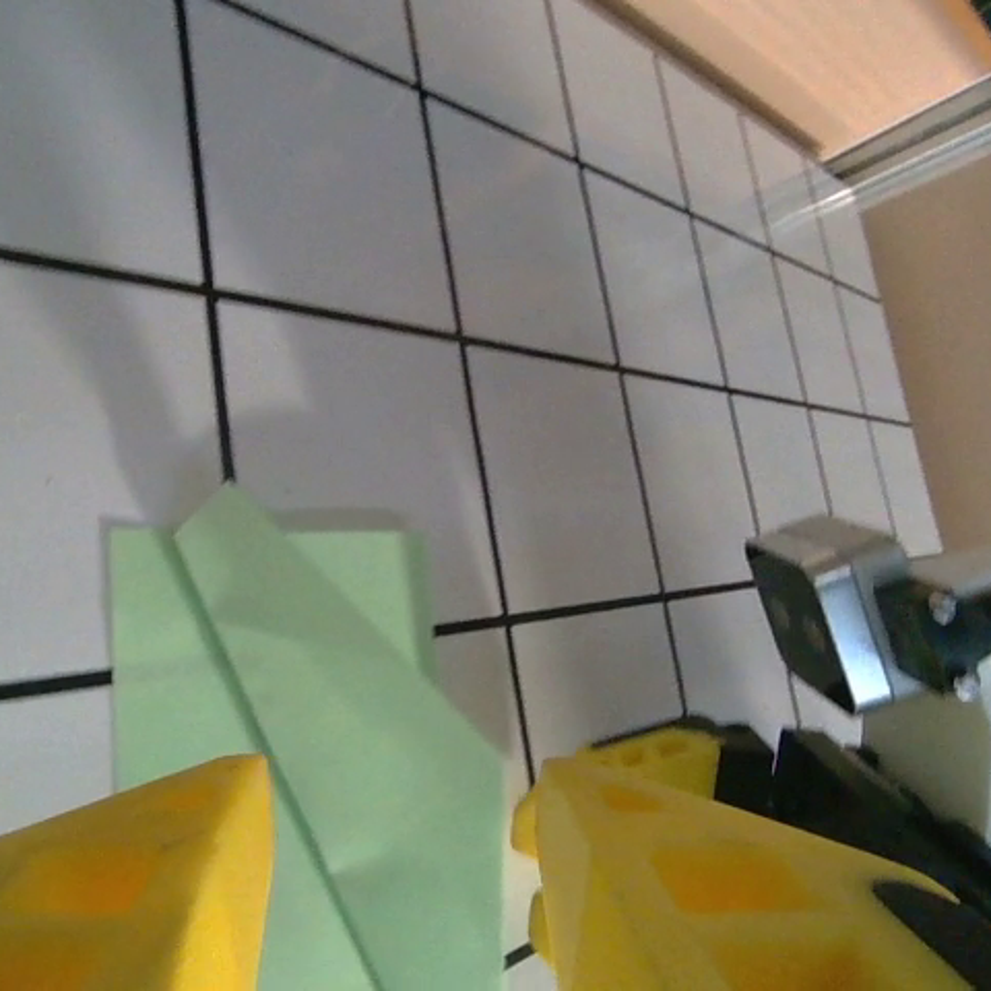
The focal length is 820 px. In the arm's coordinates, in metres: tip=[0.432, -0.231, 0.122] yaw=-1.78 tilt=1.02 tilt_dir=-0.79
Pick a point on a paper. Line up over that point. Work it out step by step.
Paper: at (267, 641)
Spot straight below the gripper: (53, 787)
Offset right in the image: about 0.050 m
Offset up in the image: about 0.036 m
Image right, in the arm's axes = (cos(yaw), sin(yaw)) = (cos(-1.78), sin(-1.78)) = (-0.208, -0.978)
Image up, in the arm's axes = (-sin(yaw), cos(yaw)) = (0.978, -0.208)
Move = offset right * image right + offset up * image up = 0.050 * (-0.208, -0.978) + 0.036 * (0.978, -0.208) = (0.025, -0.056) m
Target = tip + move = (0.432, -0.231) + (0.025, -0.056) = (0.457, -0.287) m
Distance to move = sqrt(0.025^2 + (-0.056)^2) = 0.061 m
Lined up already (within 0.02 m)? 0.061 >= 0.02, so no
